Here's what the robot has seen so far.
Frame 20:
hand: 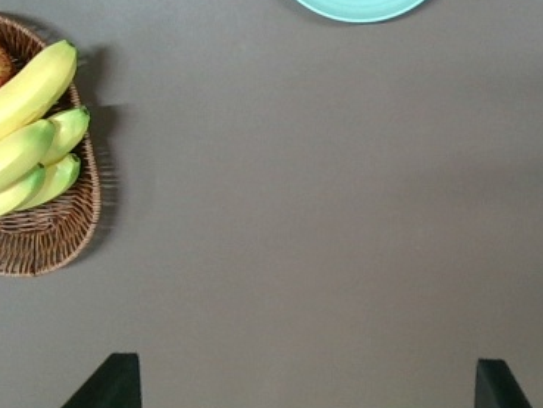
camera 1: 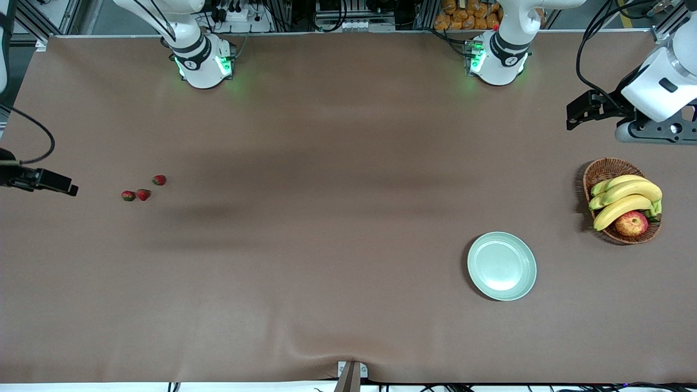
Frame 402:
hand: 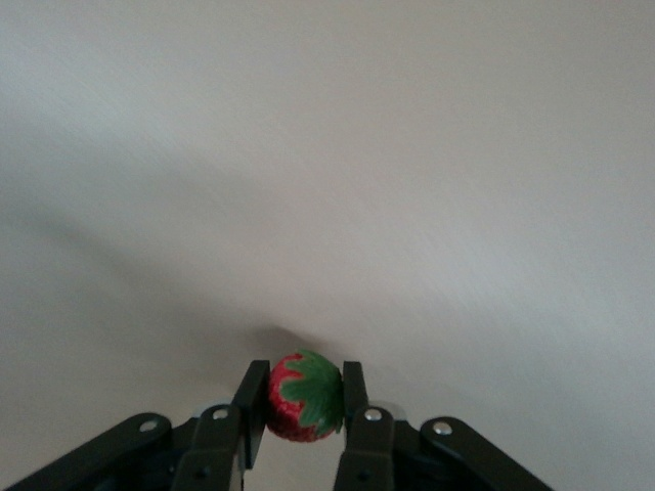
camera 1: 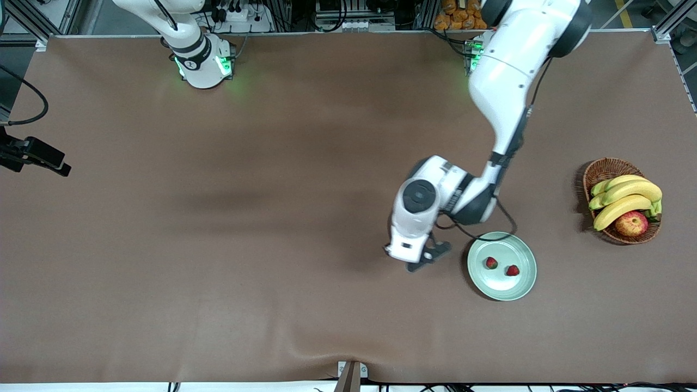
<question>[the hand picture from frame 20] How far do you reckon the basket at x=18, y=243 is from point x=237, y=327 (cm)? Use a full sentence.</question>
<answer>The straight-line distance between the basket at x=18, y=243 and point x=237, y=327 is 25.8 cm.</answer>
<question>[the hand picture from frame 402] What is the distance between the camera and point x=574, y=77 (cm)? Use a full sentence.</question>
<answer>The estimated depth of point x=574, y=77 from the camera is 18.0 cm.</answer>
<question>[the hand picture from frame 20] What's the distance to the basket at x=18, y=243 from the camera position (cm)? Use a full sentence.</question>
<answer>In camera coordinates, the basket at x=18, y=243 has a depth of 66.4 cm.</answer>
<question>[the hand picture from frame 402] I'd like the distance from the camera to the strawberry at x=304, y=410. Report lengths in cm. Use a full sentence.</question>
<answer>The picture puts the strawberry at x=304, y=410 at a depth of 13.7 cm.</answer>
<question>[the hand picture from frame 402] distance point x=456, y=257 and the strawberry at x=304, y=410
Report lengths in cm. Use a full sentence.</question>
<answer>The distance of point x=456, y=257 from the strawberry at x=304, y=410 is about 9.5 cm.</answer>
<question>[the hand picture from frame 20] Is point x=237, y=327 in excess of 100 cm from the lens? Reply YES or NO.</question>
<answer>NO</answer>
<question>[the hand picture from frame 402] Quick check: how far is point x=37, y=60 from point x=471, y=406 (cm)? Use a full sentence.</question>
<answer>Going straight from point x=37, y=60 to point x=471, y=406 covers 24.0 cm.</answer>
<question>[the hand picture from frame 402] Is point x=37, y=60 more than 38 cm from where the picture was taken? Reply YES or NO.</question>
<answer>NO</answer>
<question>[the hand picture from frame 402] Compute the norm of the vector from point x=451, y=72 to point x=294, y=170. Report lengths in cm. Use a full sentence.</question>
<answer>A string stretched from point x=451, y=72 to point x=294, y=170 would measure 8.3 cm.</answer>
